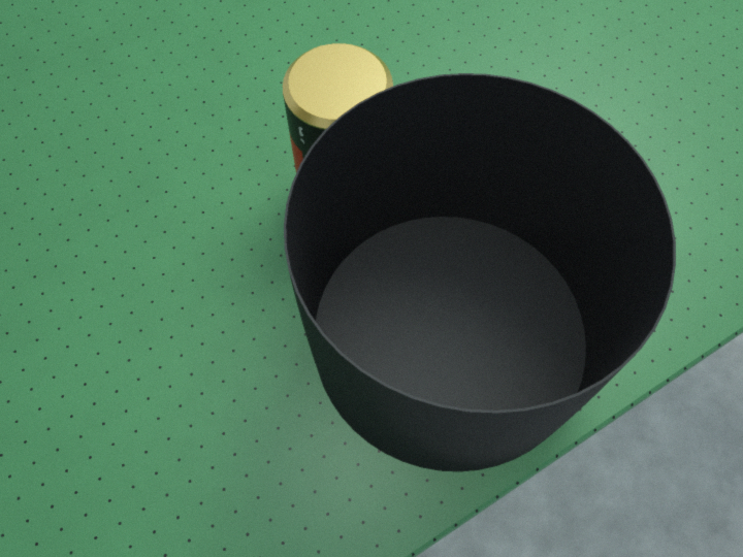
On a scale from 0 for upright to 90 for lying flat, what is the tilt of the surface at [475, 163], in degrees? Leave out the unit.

2

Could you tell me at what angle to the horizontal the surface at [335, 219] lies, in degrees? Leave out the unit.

88

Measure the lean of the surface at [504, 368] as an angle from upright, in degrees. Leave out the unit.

90

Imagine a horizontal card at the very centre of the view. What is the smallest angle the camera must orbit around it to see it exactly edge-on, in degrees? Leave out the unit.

64

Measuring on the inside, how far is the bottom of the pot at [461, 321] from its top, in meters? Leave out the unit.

0.144

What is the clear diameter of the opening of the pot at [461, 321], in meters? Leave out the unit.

0.189

